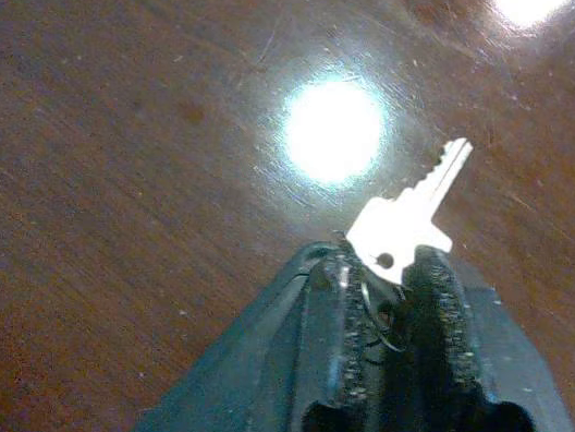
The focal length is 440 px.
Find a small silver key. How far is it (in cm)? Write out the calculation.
Position in the image: (406, 216)
Edge pixels: (405, 189), (450, 250)
Apparent size = √((450 − 405)² + (250 − 189)²) = 76 px
True size ≈ 2.0 cm
Distance from the camera = focal length × true size ÷ apparent size = 440 × 2.0 ÷ 76 = 11.6 cm
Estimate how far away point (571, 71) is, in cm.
13.1
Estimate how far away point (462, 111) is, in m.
0.125
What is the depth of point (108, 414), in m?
0.094
